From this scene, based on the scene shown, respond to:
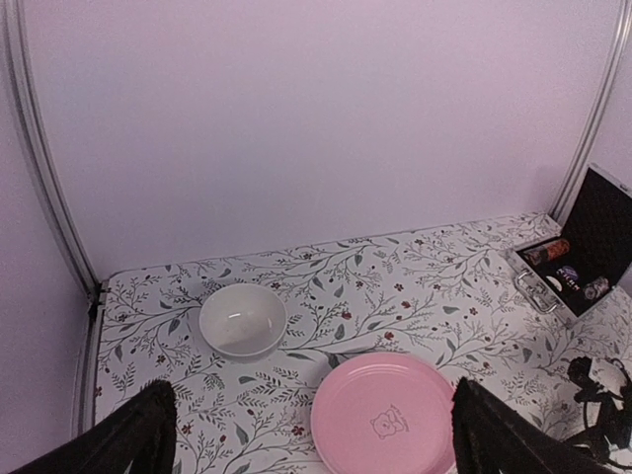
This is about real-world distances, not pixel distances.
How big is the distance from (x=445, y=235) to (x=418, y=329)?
0.898 ft

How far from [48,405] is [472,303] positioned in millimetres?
685

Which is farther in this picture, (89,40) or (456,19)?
(456,19)

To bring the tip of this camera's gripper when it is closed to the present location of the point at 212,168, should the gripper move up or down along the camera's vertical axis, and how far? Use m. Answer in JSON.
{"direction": "up", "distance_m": 0.148}

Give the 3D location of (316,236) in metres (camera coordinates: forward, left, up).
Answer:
(0.627, -0.006, -0.007)

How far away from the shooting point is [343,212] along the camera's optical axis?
612 millimetres

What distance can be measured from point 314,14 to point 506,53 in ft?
1.213

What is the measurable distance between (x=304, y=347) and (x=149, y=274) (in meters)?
0.300

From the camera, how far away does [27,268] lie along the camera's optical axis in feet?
1.094

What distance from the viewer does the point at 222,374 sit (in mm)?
414

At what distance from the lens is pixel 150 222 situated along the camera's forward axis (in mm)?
502

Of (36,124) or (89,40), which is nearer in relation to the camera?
(89,40)

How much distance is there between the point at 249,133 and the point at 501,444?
0.468m

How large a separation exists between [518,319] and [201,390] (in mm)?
535

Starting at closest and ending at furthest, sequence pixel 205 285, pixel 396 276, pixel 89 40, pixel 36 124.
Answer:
1. pixel 89 40
2. pixel 36 124
3. pixel 205 285
4. pixel 396 276

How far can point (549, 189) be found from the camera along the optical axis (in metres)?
0.781

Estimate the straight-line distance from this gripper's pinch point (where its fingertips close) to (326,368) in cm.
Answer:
36.9

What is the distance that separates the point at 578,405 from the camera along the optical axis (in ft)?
1.226

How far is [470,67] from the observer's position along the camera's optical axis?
1.609 feet

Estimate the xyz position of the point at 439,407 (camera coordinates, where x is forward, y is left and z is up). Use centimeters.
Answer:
(38.6, -16.9, -23.2)

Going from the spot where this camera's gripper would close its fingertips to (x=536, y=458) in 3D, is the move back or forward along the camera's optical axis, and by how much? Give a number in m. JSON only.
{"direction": "back", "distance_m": 0.045}

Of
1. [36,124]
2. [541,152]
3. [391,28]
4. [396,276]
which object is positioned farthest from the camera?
[541,152]

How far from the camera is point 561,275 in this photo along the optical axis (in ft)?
1.952

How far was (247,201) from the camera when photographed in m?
0.537

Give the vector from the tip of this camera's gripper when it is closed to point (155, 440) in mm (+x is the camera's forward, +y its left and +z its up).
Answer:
(-15, 47, -9)

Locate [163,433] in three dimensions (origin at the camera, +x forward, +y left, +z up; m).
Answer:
(0.082, 0.045, -0.060)
